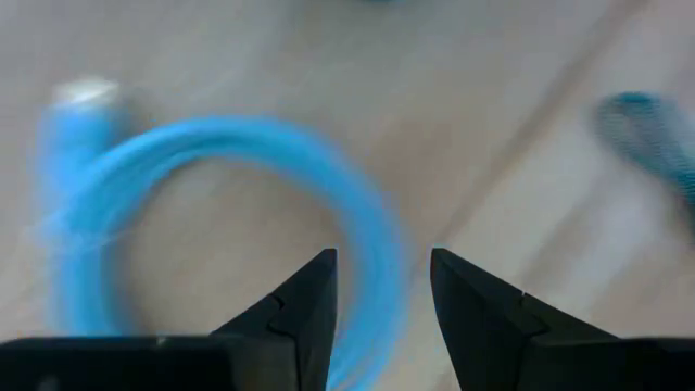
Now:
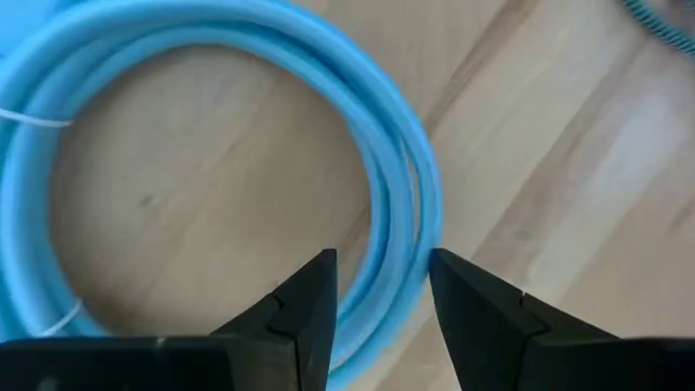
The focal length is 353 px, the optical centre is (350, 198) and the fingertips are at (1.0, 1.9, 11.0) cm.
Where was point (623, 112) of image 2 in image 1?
[604, 213]
